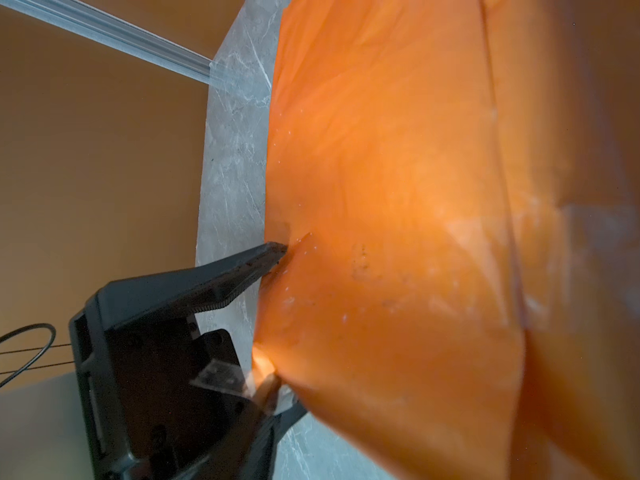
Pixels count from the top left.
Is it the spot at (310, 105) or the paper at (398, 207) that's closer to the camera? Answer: The paper at (398, 207)
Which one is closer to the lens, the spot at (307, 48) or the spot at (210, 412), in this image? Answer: The spot at (307, 48)
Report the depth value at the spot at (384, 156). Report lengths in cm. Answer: About 7.2 cm
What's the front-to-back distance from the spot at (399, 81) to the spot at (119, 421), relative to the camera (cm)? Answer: About 4.6 cm
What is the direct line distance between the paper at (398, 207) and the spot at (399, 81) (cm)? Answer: About 3.1 cm
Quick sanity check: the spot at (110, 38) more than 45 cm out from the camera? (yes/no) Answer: Yes
